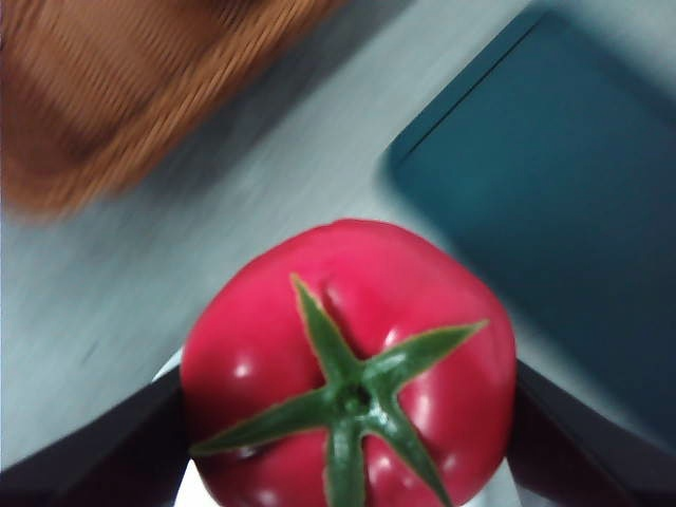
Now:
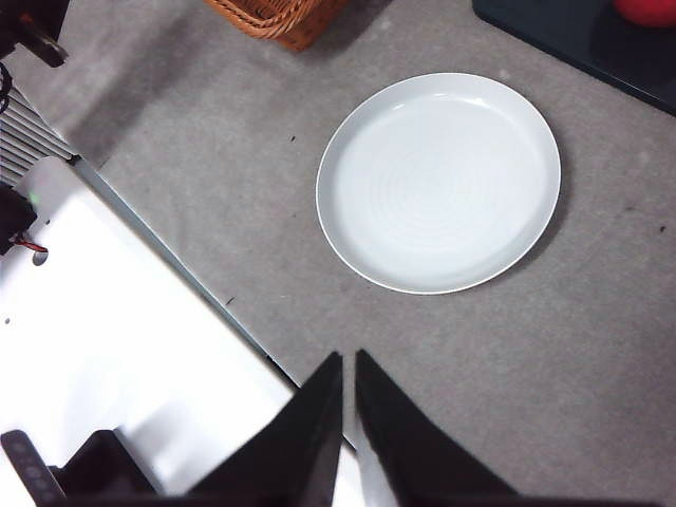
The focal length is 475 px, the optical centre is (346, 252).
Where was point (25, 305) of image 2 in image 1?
out of view
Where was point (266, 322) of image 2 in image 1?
out of view
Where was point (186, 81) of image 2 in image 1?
out of view
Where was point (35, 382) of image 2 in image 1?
out of view
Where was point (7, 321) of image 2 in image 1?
out of view
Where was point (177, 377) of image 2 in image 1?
out of view
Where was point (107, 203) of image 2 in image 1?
out of view
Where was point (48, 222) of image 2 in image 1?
out of view
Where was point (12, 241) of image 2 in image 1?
out of view
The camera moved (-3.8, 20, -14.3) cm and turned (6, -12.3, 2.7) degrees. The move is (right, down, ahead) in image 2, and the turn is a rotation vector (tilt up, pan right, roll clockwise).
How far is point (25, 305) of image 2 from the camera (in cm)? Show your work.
In image 1: out of view, so can't triangulate
Depth ≈ 46.8 cm
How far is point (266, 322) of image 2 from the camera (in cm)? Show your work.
In image 1: out of view, so can't triangulate
Depth ≈ 39.0 cm
